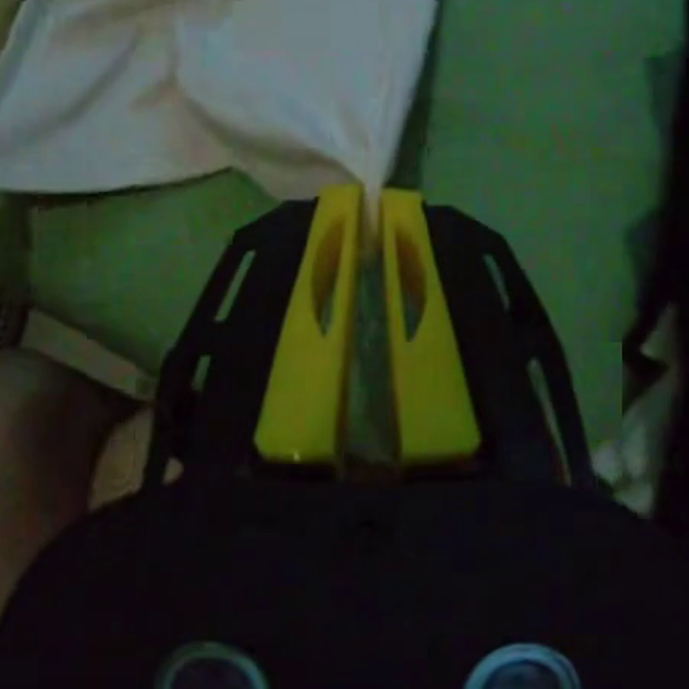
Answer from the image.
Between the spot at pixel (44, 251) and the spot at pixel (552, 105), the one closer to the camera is the spot at pixel (552, 105).
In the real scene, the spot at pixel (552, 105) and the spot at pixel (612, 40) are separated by 118 millimeters, point to point.
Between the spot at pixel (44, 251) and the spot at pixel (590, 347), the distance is 660 millimeters.
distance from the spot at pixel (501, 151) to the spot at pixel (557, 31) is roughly 163 millimeters
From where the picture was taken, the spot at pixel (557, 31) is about 326 millimeters away.
